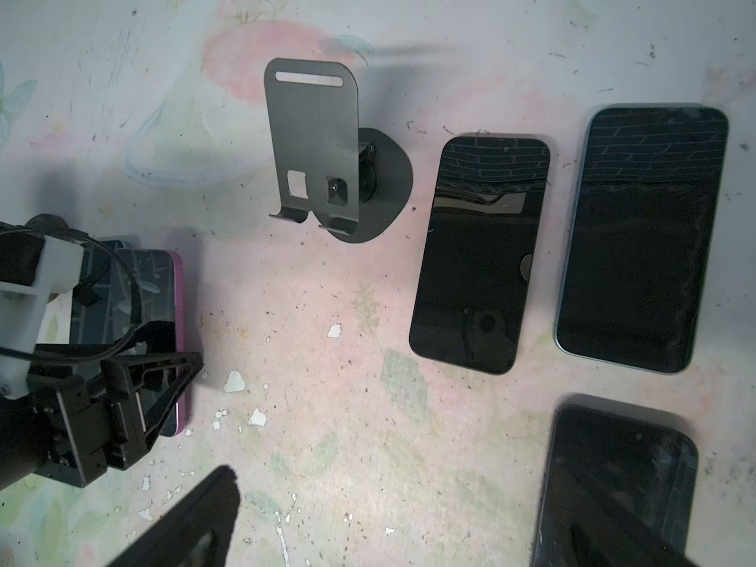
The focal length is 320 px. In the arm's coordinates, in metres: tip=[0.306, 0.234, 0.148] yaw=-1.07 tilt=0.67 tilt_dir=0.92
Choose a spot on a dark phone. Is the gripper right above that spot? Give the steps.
Dark phone: at (650, 182)
Spot straight below the gripper: (444, 400)
Offset right in the picture ~ 0.128 m
Offset up in the picture ~ 0.126 m
Picture right, in the arm's axes = (cos(yaw), sin(yaw)) = (cos(-1.07), sin(-1.07)) = (0.480, -0.877)
Picture up, in the arm's axes = (-sin(yaw), cos(yaw)) = (0.877, 0.480)
Move = offset right * picture right + offset up * picture up = 0.128 * (0.480, -0.877) + 0.126 * (0.877, 0.480) = (0.172, -0.052) m
Target = tip + move = (0.306, 0.234) + (0.172, -0.052) = (0.478, 0.182) m
Length of the move = sqrt(0.172**2 + (-0.052)**2) = 0.180 m
Lined up (within 0.02 m)? 0.180 >= 0.02, so no
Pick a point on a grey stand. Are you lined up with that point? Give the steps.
Grey stand: at (354, 164)
Spot straight below the gripper: (444, 400)
Offset right in the picture ~ -0.038 m
Offset up in the picture ~ 0.133 m
Picture right, in the arm's axes = (cos(yaw), sin(yaw)) = (cos(-1.07), sin(-1.07)) = (0.480, -0.877)
Picture up, in the arm's axes = (-sin(yaw), cos(yaw)) = (0.877, 0.480)
Move = offset right * picture right + offset up * picture up = -0.038 * (0.480, -0.877) + 0.133 * (0.877, 0.480) = (0.098, 0.097) m
Target = tip + move = (0.306, 0.234) + (0.098, 0.097) = (0.404, 0.331) m
Length of the move = sqrt(0.098**2 + 0.097**2) = 0.138 m
Lined up (within 0.02 m)? 0.138 >= 0.02, so no
